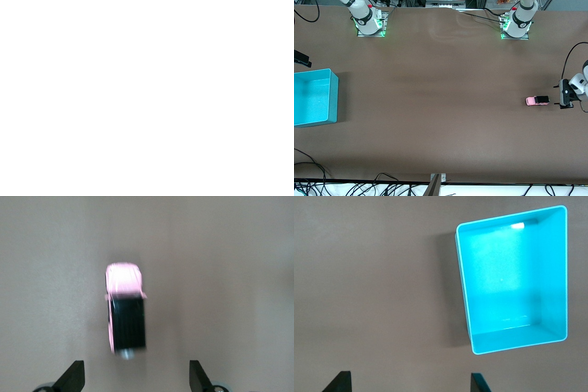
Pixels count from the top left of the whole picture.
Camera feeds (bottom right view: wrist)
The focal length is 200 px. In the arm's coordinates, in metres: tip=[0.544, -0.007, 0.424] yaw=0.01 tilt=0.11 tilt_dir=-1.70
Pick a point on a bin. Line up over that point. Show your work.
Bin: at (464, 291)
Spot straight below the gripper: (423, 290)
Error right in the picture: about 0.108 m
Error up in the picture: about 0.005 m
Picture right, in the arm's axes = (cos(yaw), sin(yaw)) = (cos(0.01), sin(0.01)) = (1.000, 0.010)
Picture up, in the arm's axes = (-sin(yaw), cos(yaw)) = (-0.010, 1.000)
Move = error right * picture right + error up * picture up = 0.108 * (1.000, 0.010) + 0.005 * (-0.010, 1.000) = (0.108, 0.006) m
Target = tip + move = (0.544, -0.007) + (0.108, 0.006) = (0.652, -0.001) m
Length of the move = sqrt(0.108^2 + 0.006^2) = 0.108 m
Lined up already (within 0.02 m)? 0.108 >= 0.02, so no
